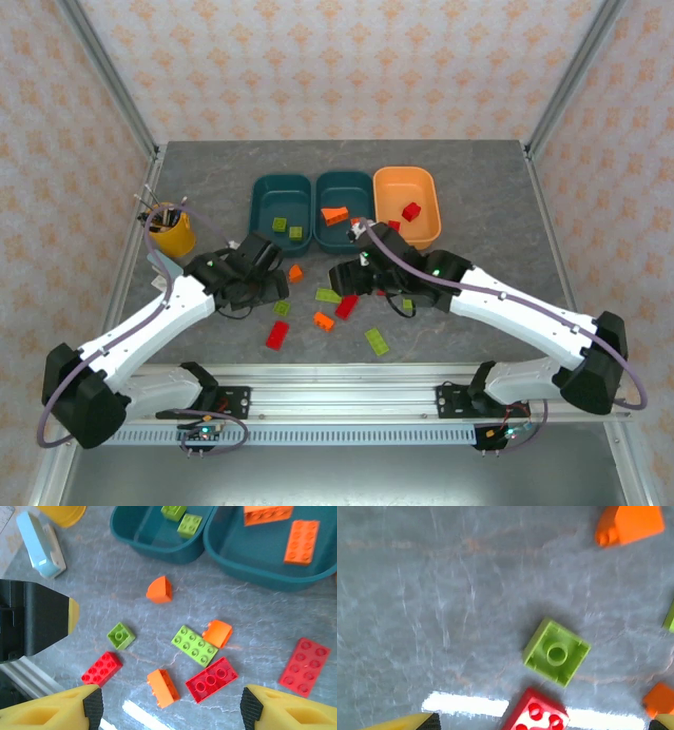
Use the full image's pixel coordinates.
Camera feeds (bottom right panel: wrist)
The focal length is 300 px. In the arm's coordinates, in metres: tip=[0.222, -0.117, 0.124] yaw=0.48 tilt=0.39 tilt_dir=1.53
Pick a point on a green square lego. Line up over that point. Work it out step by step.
Green square lego: at (555, 652)
Where the gripper would land: (511, 648)
Error right in the image ≈ 0.026 m
Error up in the image ≈ 0.000 m
Image right, in the arm's axes = (cos(yaw), sin(yaw)) = (cos(0.48), sin(0.48)) = (0.887, 0.462)
Image up, in the arm's axes = (-sin(yaw), cos(yaw)) = (-0.462, 0.887)
Move = error right × image right + error up × image up = 0.026 × (0.887, 0.462) + 0.000 × (-0.462, 0.887) = (0.023, 0.012) m
New position = tip + move = (0.222, -0.117) + (0.023, 0.012) = (0.245, -0.105) m
Distance to move = √(0.023² + 0.012²) = 0.026 m
Lined up before moving (within 0.02 m)? 0.026 ≥ 0.02, so no
